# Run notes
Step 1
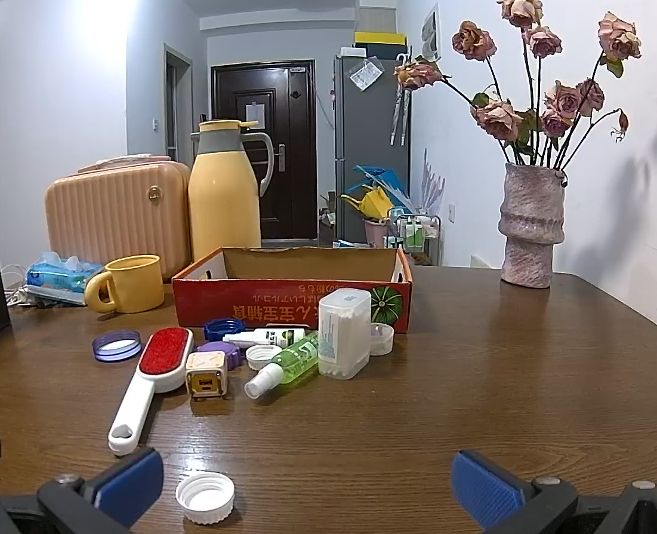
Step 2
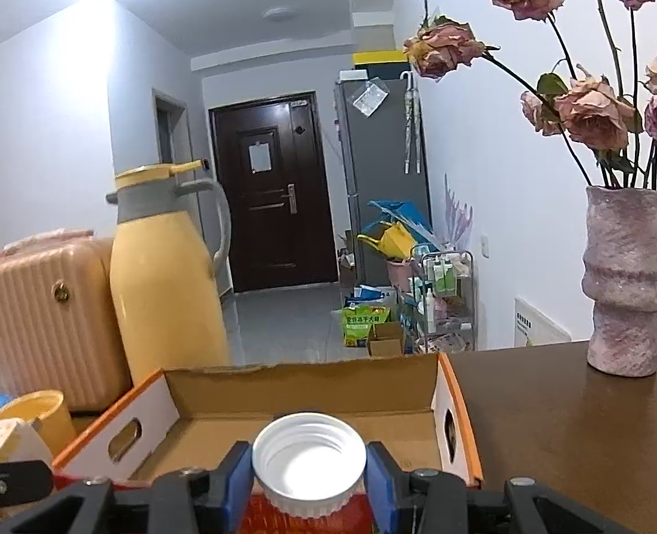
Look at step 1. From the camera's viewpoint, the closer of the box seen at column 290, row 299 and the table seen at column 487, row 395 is the table.
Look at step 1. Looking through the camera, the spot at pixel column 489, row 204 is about 1.670 m away.
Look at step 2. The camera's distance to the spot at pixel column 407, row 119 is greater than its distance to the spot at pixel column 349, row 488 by 2.826 m.
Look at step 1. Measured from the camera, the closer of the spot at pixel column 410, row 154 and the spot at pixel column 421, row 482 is the spot at pixel column 421, row 482.
